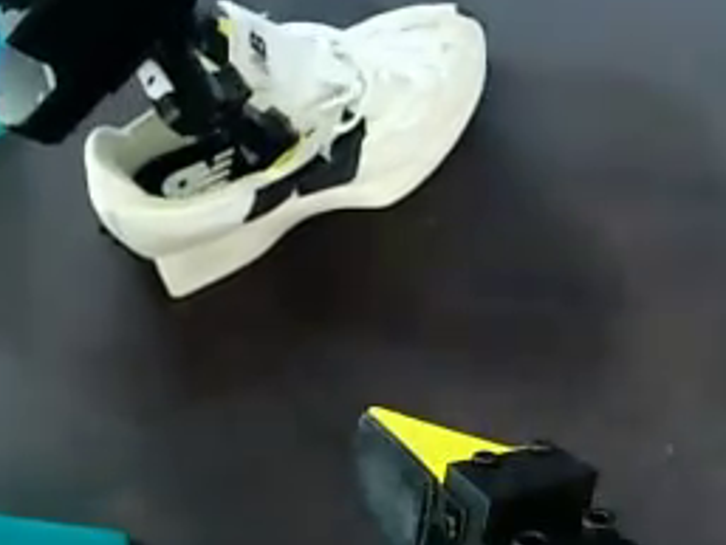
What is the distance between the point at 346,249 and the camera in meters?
0.39

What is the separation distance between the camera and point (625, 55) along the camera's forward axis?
0.42 m

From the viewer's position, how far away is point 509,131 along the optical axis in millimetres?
408

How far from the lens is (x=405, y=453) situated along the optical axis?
9.8cm

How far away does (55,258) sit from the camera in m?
0.43

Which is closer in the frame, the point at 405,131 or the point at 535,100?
the point at 405,131

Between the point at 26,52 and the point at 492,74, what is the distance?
33.4cm

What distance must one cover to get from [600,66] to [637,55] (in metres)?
0.04

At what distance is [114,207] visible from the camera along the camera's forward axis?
1.073 ft

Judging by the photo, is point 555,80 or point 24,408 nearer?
point 24,408

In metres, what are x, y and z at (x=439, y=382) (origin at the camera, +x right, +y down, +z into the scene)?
(0.047, 0.064, 0.349)

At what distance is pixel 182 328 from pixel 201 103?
0.621 ft

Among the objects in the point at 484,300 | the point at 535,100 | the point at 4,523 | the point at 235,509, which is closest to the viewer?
the point at 4,523

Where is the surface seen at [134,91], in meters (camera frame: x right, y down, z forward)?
(-0.201, -0.163, 0.490)

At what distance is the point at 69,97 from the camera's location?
0.23m

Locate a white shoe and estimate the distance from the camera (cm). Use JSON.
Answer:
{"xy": [309, 136], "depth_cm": 34.3}

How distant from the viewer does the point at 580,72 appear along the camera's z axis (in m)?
0.42

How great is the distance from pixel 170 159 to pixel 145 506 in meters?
0.23
